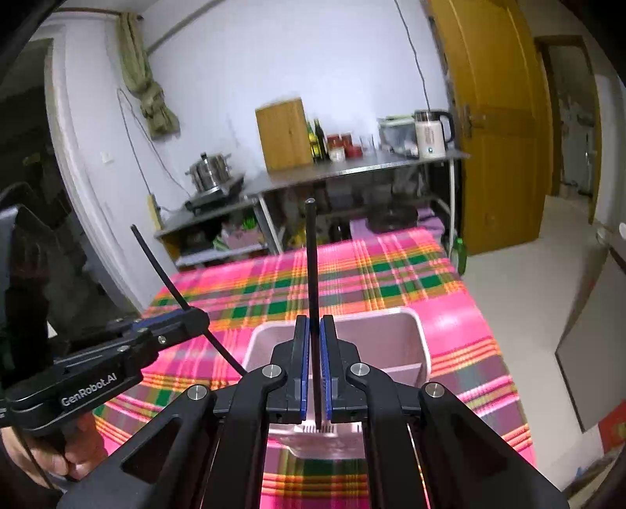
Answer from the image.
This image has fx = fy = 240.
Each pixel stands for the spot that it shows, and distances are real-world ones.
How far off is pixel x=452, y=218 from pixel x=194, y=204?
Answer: 5 ft
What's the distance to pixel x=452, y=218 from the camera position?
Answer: 4 ft or so.
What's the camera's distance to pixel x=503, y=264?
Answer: 4 ft or so.
